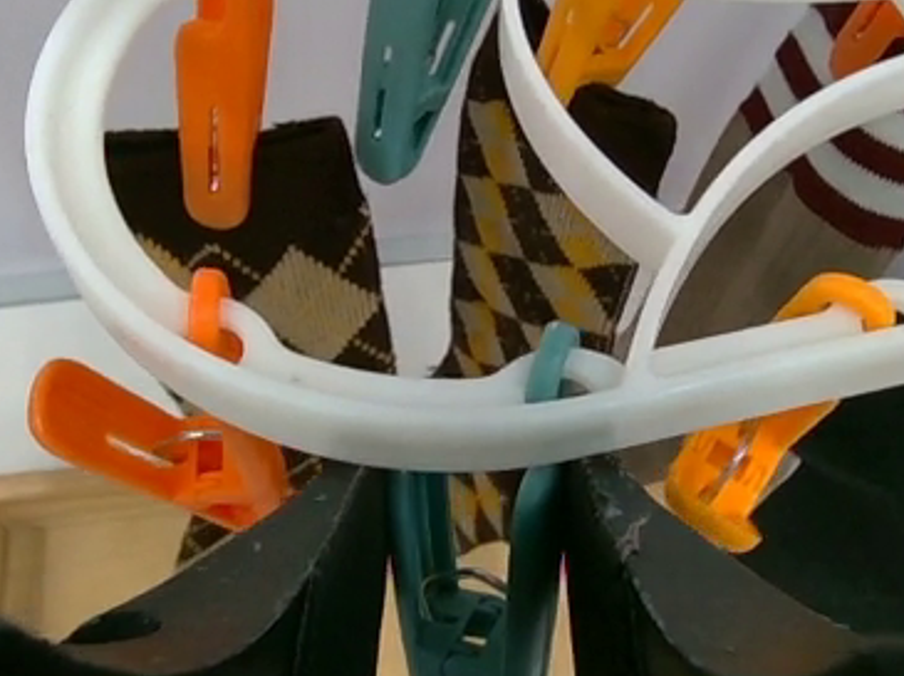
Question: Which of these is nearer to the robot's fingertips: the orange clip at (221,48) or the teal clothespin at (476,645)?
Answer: the teal clothespin

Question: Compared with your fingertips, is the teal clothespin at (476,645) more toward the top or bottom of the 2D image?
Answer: bottom

